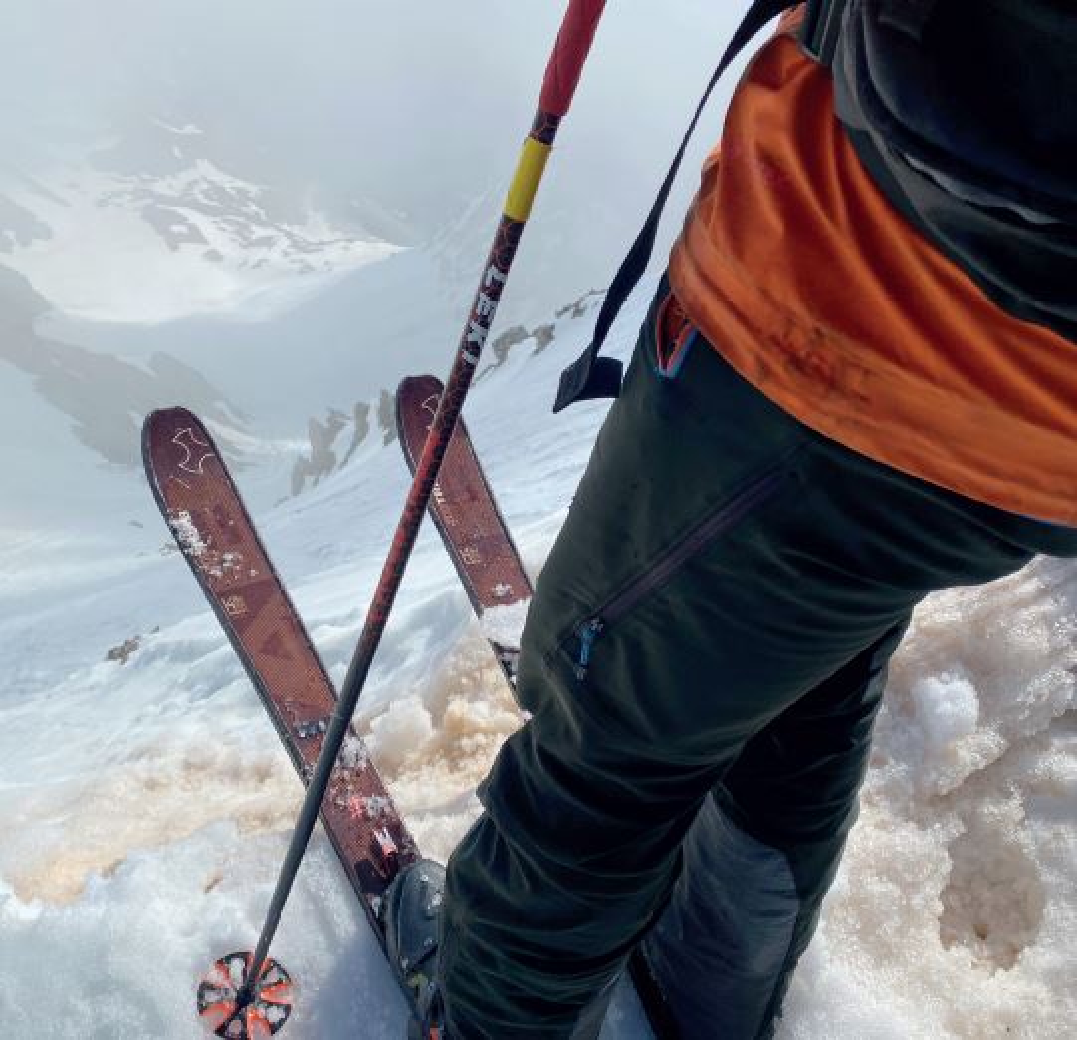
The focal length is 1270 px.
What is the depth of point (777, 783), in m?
1.016
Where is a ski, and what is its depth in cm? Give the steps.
Location: (492, 584)
Edge pixels: (415, 381), (671, 1039)
Apparent size = √((671 − 415)² + (1039 − 381)²) = 706 px
Real size ≈ 94.9 cm
Distance from the camera = focal length × real size ÷ apparent size = 1270 × 94.9 ÷ 706 = 170.7 cm
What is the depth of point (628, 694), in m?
0.807
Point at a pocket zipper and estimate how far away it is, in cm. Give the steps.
Location: (675, 560)
Edge pixels: (576, 660), (795, 451)
Apparent size = √((795 − 576)² + (660 − 451)²) = 303 px
Real size ≈ 18.2 cm
Distance from the camera = focal length × real size ÷ apparent size = 1270 × 18.2 ÷ 303 = 76.3 cm
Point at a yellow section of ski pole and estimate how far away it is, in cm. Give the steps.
Location: (526, 180)
Edge pixels: (514, 220), (538, 142)
Apparent size = √((538 − 514)² + (220 − 142)²) = 82 px
Real size ≈ 5.9 cm
Distance from the camera = focal length × real size ÷ apparent size = 1270 × 5.9 ÷ 82 = 91.4 cm
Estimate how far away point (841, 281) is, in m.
0.701
